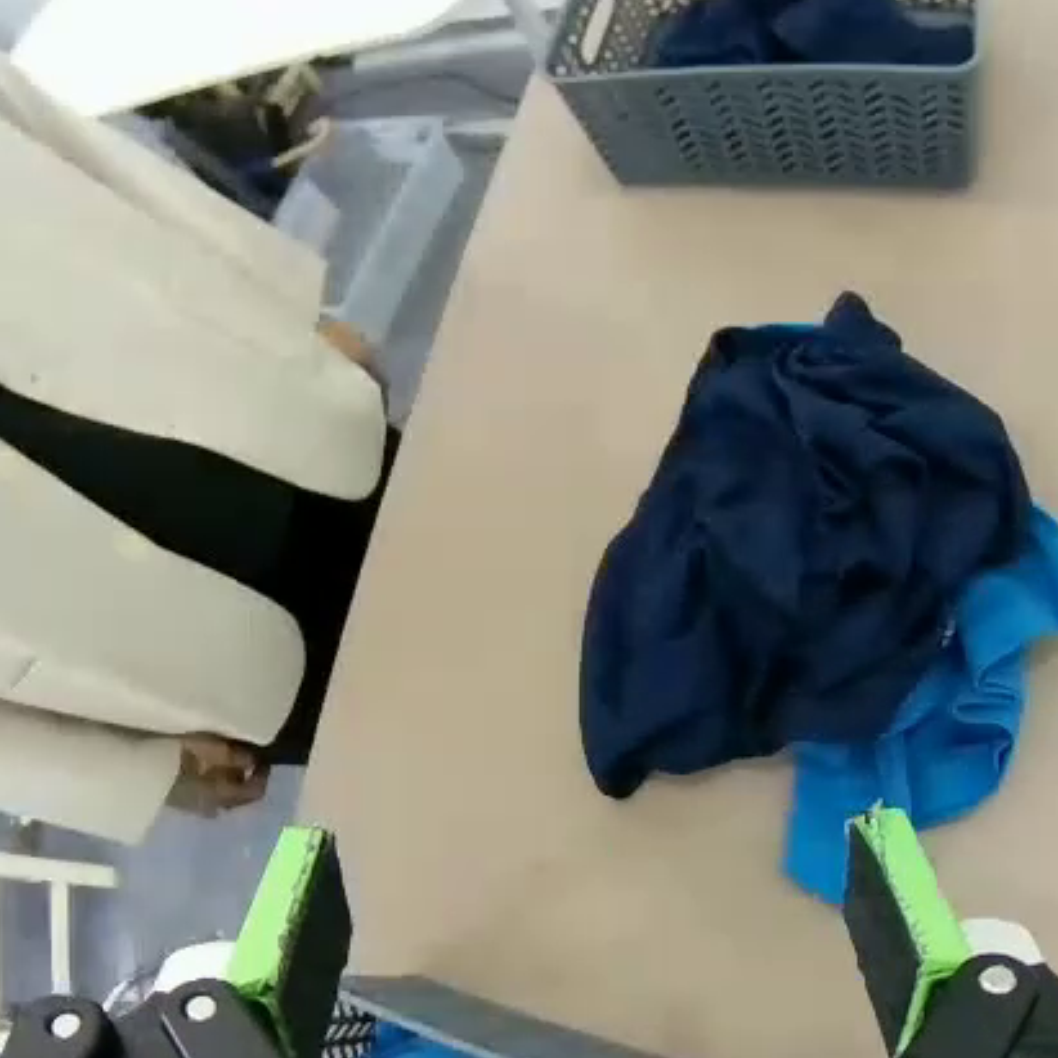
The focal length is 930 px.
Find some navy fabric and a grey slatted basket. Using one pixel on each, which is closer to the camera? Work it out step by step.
Navy fabric: at (835, 485), depth ≈ 44.2 cm
Grey slatted basket: at (668, 124), depth ≈ 59.8 cm
Compare the depths: 44.2 < 59.8
Closer to the camera: navy fabric
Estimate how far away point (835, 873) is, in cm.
48.0
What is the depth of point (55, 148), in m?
0.54
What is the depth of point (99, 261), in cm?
55.6
